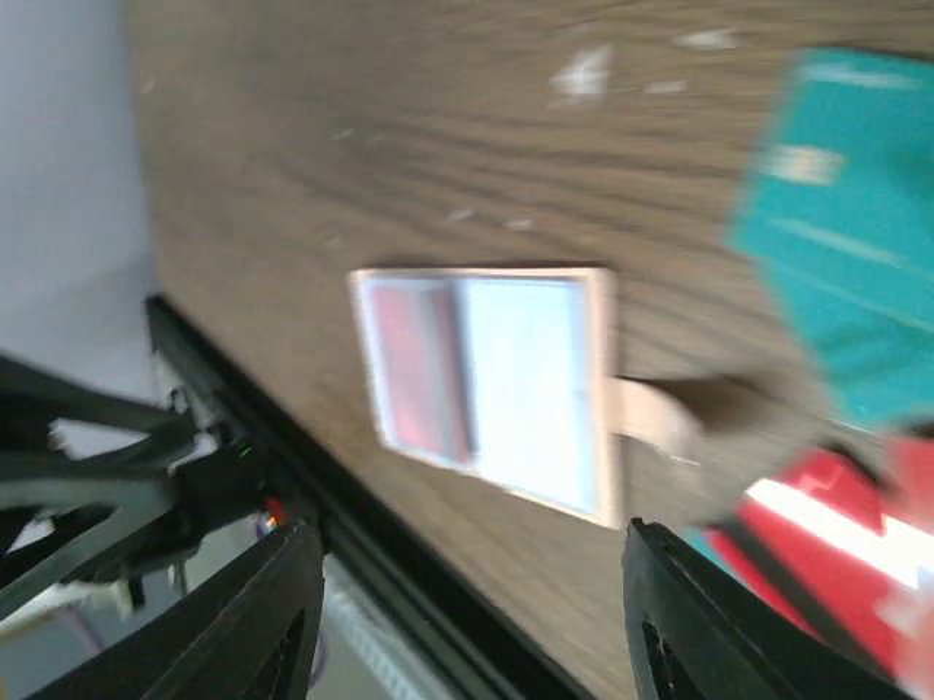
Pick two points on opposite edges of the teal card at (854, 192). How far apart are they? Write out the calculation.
Real size ≈ 5.7 cm
Opposite edges: (830, 292), (889, 56)
Size in the image = sqrt((889 - 830)^2 + (292 - 56)^2) = 243 px
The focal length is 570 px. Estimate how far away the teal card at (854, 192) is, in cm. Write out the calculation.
Distance from the camera = focal length * real size / size in the image = 570 * 5.7 / 243 = 13.4 cm
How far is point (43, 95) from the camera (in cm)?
53.3
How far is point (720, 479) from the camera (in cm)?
19.1
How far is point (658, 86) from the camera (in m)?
0.173
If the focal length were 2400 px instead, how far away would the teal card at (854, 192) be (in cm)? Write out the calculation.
Distance from the camera = focal length * real size / size in the image = 2400 * 5.7 / 243 = 56.3 cm
